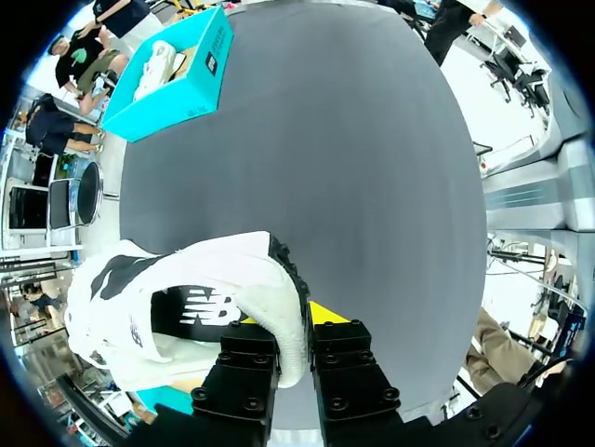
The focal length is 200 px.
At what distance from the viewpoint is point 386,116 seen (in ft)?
1.141

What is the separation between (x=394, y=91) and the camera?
1.137ft

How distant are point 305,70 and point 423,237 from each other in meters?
0.462

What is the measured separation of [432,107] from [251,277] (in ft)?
1.832

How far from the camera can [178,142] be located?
369 millimetres

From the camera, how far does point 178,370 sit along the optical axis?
76 millimetres

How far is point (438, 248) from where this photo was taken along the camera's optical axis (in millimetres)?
341

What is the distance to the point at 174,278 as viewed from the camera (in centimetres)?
8.2

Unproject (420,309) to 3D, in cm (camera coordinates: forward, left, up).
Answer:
(34.2, -27.4, -18.0)

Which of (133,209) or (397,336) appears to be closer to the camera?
(397,336)

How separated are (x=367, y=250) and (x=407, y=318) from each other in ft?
0.612

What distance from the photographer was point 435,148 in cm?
34.1

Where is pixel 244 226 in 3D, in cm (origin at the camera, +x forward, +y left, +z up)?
(36.0, 9.8, 0.2)

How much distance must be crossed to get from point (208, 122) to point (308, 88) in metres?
0.235

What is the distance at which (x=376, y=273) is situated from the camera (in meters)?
0.348

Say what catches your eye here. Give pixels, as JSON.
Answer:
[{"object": "shoe", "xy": [176, 297]}]

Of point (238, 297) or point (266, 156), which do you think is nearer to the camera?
point (238, 297)
